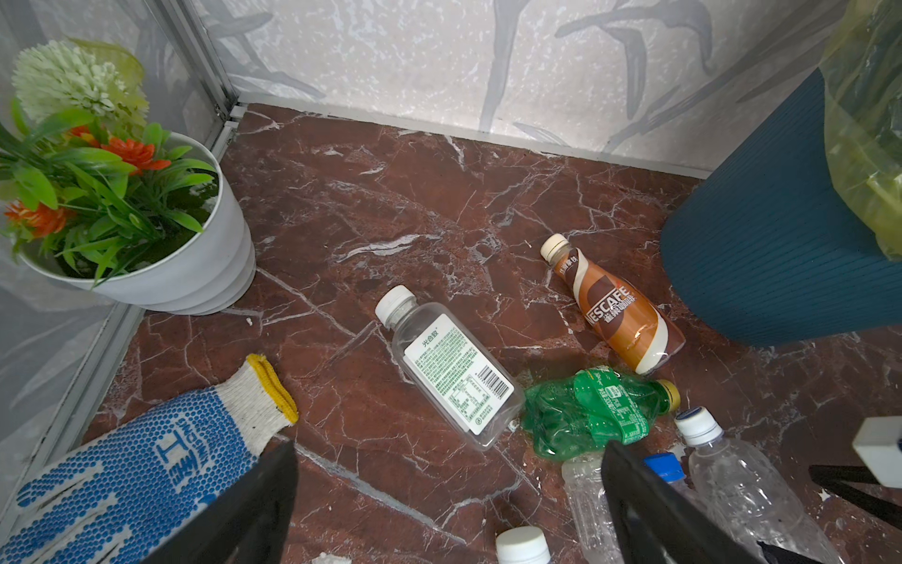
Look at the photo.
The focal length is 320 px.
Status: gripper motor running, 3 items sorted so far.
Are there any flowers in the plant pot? Yes, orange-red and white ones.
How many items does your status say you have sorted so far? 3 items
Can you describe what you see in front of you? Several plastic bottles lie on a reddish-brown marbled surface, along with a work glove, a potted plant with flowers and a dark blue bin-like container lined with a yellowish bag.
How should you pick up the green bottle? Grip it gently around the middle, since its thin plastic is easily squashed.
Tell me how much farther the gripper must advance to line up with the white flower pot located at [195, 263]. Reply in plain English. Approximately 15.9 cm.
